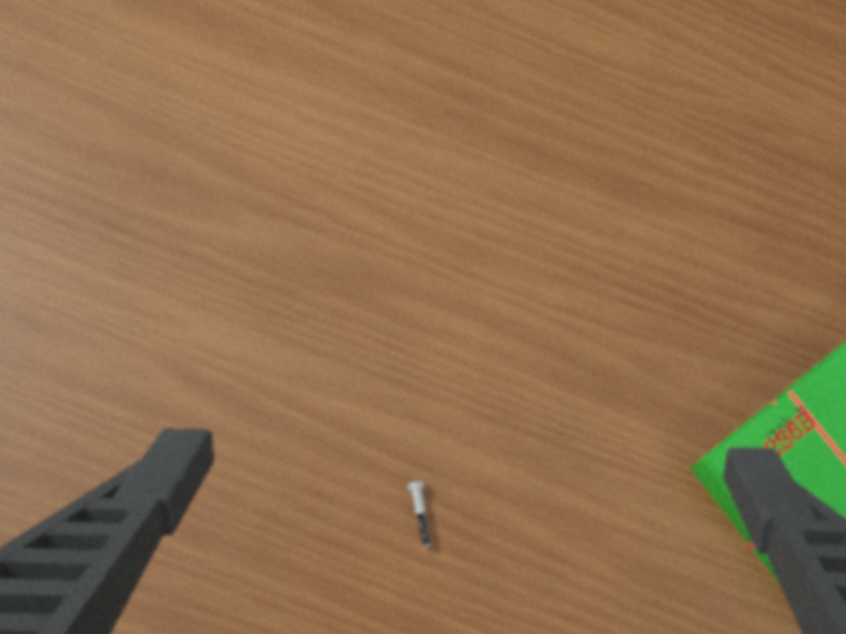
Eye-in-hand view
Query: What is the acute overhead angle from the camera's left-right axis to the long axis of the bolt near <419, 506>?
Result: 79 deg
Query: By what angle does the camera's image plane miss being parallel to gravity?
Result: 70 deg
